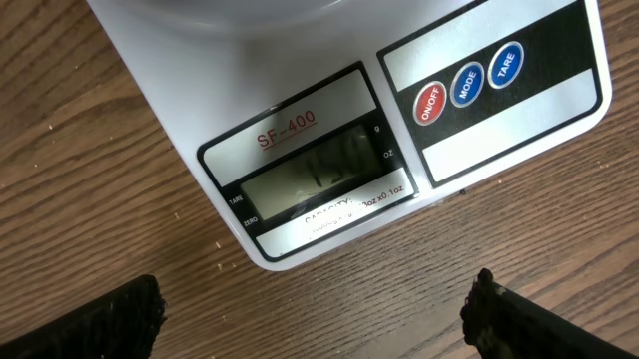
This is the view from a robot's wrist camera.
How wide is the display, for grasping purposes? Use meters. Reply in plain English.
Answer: Around 0.017 m across.
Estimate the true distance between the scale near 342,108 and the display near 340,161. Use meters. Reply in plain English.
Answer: That's roughly 0.020 m.
